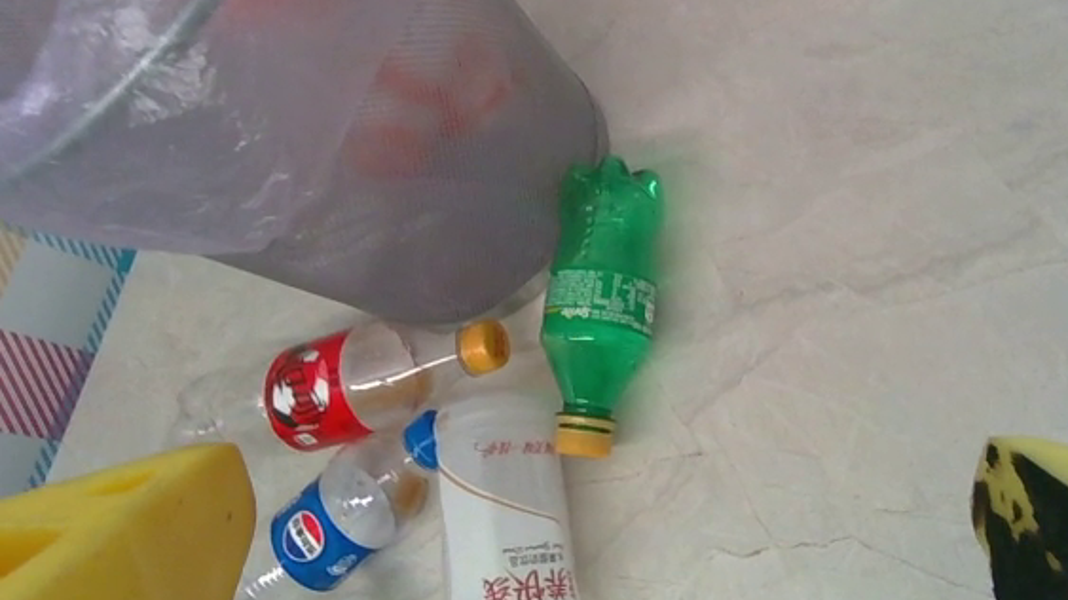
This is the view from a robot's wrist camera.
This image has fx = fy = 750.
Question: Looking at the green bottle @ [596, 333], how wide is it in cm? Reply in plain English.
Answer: 5.7 centimetres or so.

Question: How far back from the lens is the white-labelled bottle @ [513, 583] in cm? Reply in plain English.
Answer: I'd estimate 33.9 centimetres.

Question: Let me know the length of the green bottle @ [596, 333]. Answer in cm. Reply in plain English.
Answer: 16.0 centimetres end to end.

